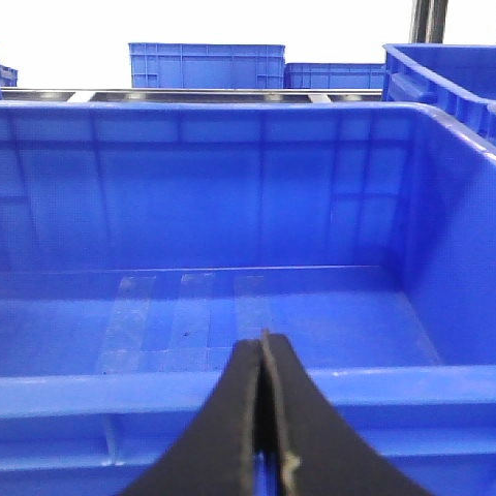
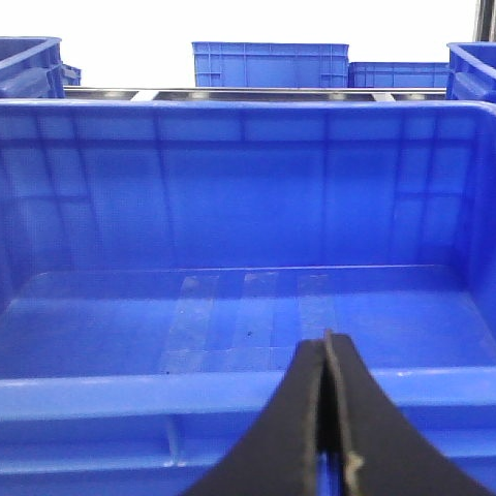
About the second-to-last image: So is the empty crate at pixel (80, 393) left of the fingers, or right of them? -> left
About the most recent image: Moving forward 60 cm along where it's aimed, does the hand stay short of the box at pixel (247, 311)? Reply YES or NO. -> NO
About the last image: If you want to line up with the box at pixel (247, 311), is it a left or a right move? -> left
